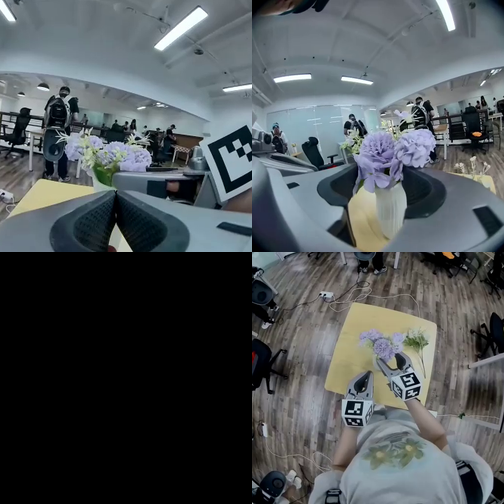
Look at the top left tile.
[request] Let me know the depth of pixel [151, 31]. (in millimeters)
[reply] 2761 mm or so.
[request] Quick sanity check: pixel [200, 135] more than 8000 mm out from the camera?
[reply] No.
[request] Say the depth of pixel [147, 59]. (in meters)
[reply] Maybe 3.760 m.
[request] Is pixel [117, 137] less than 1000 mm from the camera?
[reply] No.
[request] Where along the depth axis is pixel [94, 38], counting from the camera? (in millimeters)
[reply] Looks like 3101 mm.
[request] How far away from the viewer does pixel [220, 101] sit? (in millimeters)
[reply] 4843 mm.
